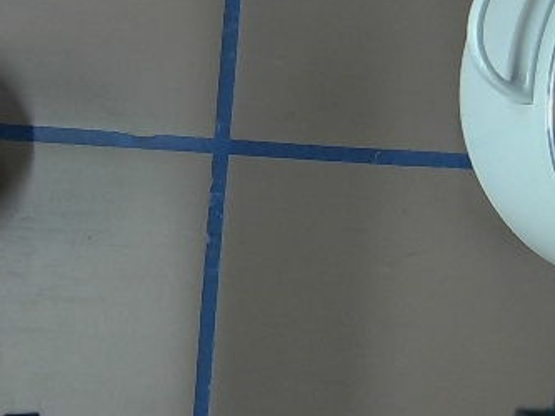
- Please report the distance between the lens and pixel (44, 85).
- 464 mm
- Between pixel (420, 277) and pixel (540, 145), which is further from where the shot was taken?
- pixel (420, 277)
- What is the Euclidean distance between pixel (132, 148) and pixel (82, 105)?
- 41 mm
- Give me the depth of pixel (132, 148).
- 478 mm
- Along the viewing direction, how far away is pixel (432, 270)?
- 514 mm
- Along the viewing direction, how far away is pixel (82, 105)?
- 469 mm
